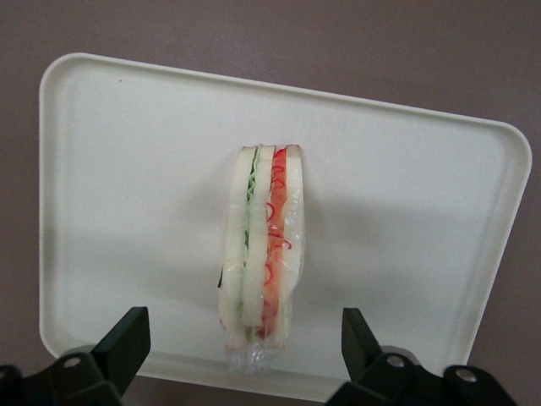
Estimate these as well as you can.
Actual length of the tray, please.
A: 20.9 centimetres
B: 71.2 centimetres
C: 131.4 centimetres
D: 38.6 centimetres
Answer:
D
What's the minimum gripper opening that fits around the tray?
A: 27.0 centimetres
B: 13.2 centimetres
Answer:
A
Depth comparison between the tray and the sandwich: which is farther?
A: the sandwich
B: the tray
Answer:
B
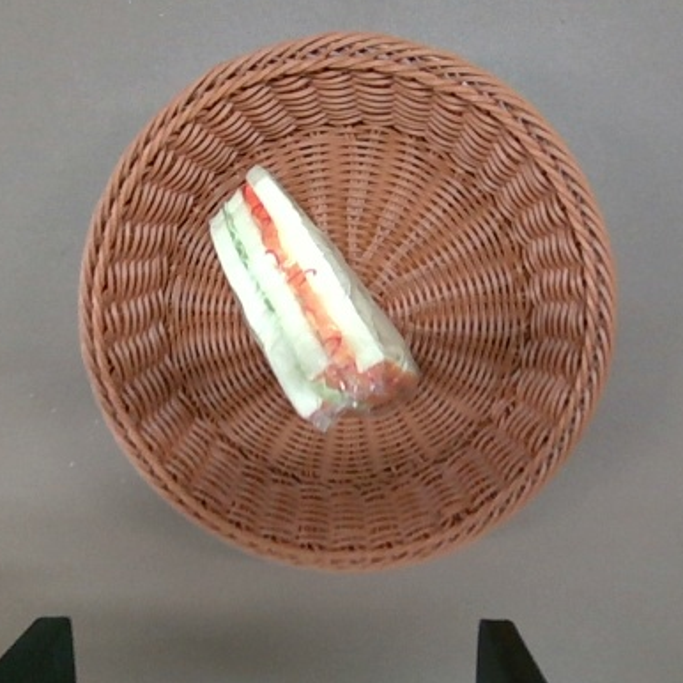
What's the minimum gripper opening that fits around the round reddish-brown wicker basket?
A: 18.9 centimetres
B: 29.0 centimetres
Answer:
B
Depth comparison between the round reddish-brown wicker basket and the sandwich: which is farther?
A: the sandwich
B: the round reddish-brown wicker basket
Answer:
B
